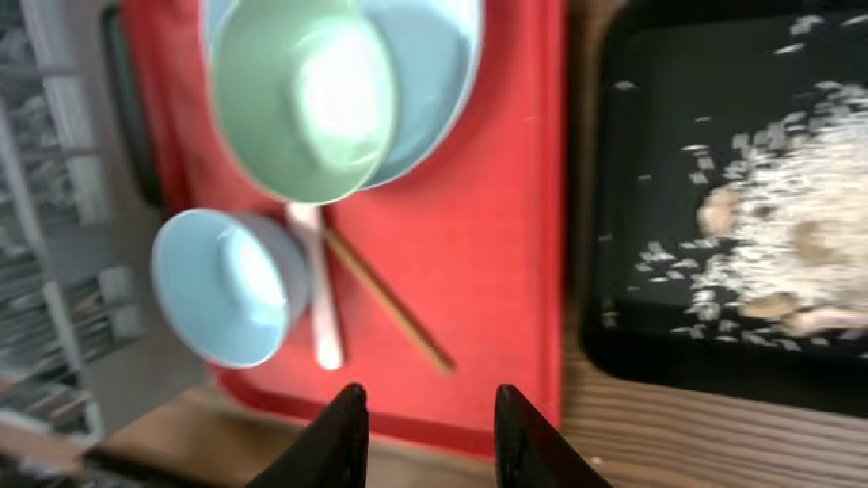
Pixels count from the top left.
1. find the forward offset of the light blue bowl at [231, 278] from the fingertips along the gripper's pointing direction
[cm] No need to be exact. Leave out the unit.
24
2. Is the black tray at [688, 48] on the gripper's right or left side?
right
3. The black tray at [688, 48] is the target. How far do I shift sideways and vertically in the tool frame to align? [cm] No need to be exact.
right by 13, then up by 7
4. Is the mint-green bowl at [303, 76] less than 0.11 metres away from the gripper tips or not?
No
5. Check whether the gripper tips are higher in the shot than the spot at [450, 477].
Yes
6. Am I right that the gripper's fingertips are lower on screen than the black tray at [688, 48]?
Yes
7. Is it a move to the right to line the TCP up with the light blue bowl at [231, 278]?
No
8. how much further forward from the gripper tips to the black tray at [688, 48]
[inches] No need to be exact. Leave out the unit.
6
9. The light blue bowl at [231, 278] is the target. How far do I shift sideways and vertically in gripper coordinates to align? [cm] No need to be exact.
left by 16, then down by 10
